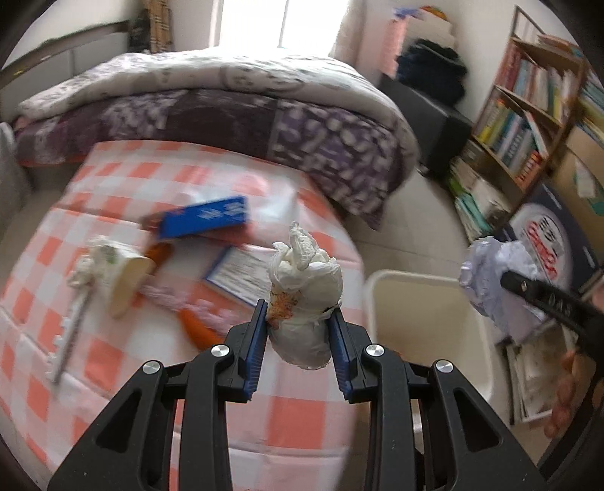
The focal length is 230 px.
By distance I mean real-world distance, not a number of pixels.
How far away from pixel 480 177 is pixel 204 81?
1112 mm

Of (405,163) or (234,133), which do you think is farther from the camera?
(405,163)

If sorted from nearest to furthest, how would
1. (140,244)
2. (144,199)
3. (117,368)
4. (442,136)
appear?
(117,368) < (140,244) < (144,199) < (442,136)

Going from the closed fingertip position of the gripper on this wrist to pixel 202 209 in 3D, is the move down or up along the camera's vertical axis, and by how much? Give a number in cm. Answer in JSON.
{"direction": "up", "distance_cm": 8.5}

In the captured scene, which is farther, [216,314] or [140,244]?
[140,244]

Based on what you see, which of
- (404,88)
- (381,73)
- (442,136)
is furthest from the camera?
(381,73)

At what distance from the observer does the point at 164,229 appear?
0.823 ft

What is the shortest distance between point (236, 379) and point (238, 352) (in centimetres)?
1.2

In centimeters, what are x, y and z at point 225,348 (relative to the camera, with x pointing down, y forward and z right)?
(3.5, 7.5, -2.6)

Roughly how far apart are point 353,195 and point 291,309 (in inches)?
16.14

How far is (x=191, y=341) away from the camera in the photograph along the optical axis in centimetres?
21.7

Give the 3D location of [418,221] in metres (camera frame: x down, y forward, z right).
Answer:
(-0.115, 0.835, 0.483)

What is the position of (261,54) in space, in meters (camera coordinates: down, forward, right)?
(-1.019, 0.885, -0.190)

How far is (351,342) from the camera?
0.270ft

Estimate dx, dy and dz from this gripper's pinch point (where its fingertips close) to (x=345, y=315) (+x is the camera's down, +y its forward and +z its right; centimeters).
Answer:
(4.2, 13.5, 5.7)

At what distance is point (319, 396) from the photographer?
0.20 m

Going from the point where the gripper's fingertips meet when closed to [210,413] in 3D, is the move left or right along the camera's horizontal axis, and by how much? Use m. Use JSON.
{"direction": "left", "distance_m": 0.022}

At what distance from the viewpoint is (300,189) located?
16.13 inches

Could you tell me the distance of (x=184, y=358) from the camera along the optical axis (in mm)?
204

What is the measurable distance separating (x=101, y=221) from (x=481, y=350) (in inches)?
25.76

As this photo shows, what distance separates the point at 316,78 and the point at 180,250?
19.34 inches

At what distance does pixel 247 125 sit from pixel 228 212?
0.27m

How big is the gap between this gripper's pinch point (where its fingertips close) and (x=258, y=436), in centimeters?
15.4

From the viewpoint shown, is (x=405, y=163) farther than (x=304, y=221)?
Yes

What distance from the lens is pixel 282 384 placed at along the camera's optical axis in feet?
0.68

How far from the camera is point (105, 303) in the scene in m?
0.20

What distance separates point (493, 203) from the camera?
0.64 metres
